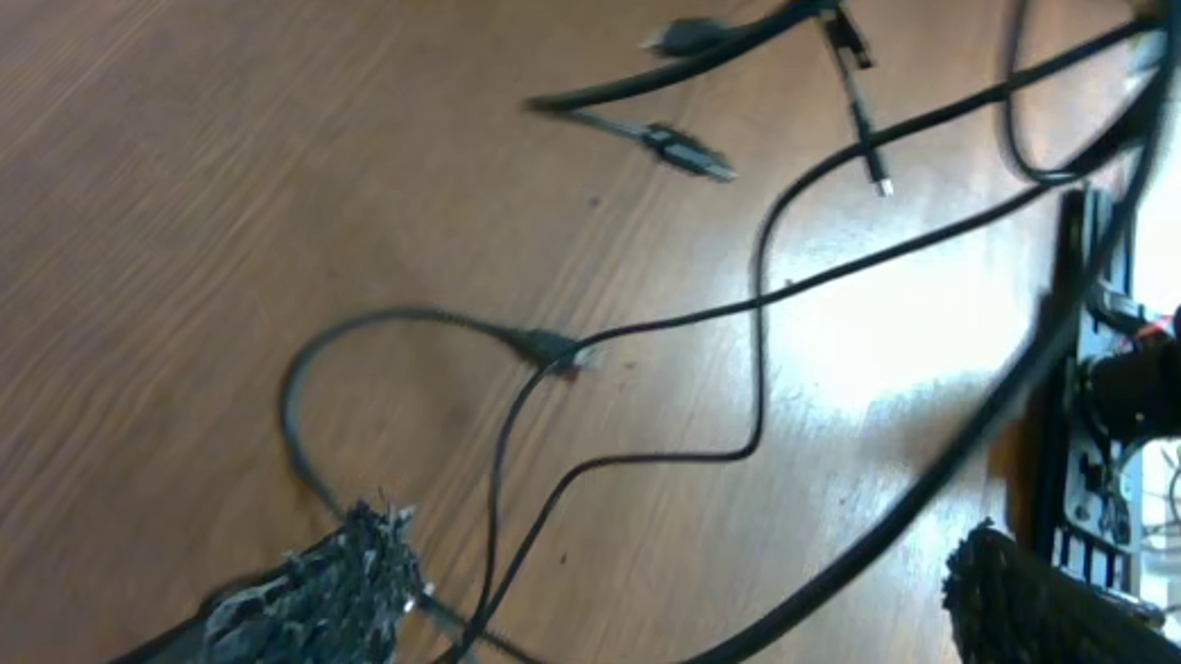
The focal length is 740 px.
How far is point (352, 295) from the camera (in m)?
0.36
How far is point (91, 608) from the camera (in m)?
0.29
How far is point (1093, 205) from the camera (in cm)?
60.6
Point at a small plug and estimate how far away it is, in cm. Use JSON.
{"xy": [678, 150], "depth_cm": 47.5}
